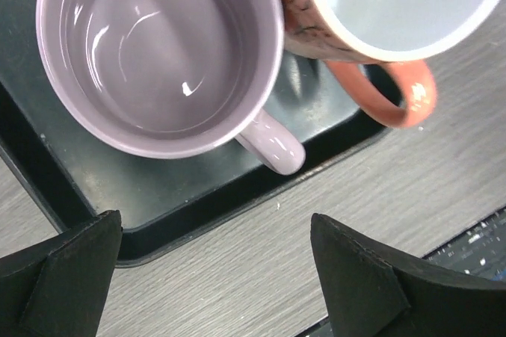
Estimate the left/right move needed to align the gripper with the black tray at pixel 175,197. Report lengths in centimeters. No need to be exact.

Left 3 cm

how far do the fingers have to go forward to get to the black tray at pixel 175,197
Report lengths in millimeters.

54 mm

